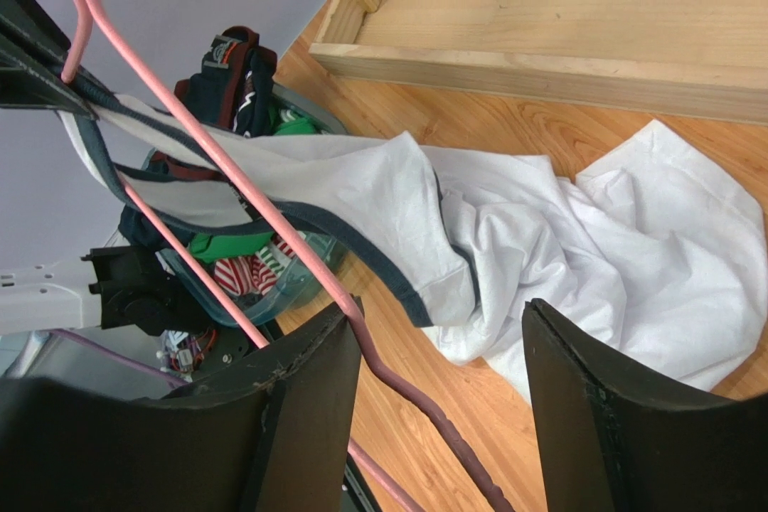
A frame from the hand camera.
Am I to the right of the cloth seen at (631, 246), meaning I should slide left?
No.
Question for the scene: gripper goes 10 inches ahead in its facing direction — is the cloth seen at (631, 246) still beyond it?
No.
